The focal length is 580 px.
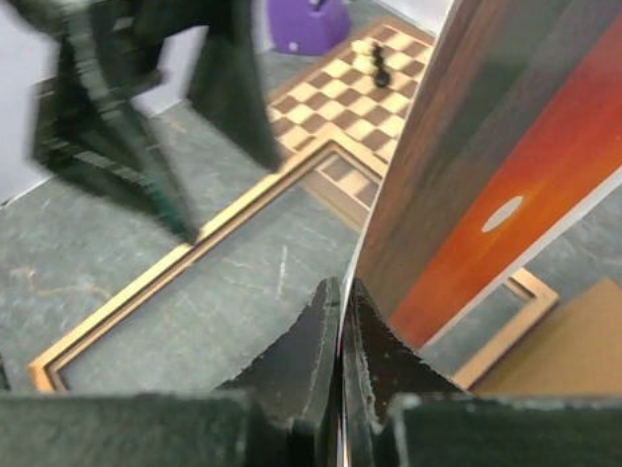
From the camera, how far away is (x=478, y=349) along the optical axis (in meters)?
0.545

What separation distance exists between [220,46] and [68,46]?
0.336 feet

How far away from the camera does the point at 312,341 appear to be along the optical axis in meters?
0.098

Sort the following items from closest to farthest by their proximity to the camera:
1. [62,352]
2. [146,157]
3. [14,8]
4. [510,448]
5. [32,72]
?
1. [510,448]
2. [146,157]
3. [14,8]
4. [62,352]
5. [32,72]

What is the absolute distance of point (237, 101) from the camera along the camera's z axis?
0.336 meters

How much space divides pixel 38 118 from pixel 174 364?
0.407 metres

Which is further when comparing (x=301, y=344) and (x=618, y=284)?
(x=618, y=284)

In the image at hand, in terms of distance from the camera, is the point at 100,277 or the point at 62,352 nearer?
the point at 62,352

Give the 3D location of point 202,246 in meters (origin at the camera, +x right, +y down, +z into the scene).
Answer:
(-0.125, 0.015, 0.683)

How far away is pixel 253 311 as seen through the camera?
0.635 meters

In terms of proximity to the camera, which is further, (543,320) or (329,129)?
(329,129)

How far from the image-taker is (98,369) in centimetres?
63.9

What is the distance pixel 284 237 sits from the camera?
0.684 metres

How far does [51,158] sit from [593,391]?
463 mm

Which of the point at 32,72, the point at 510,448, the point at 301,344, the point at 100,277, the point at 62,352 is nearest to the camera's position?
the point at 510,448

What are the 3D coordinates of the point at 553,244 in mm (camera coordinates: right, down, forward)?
(255, 11, 593)

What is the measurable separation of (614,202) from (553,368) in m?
0.209

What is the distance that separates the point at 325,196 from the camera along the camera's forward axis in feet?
2.238

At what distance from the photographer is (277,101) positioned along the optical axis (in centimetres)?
79.4

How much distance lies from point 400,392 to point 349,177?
0.611 m

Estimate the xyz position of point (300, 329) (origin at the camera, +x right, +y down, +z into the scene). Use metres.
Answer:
(-0.002, 0.017, 0.105)

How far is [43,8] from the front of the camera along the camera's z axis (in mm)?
272
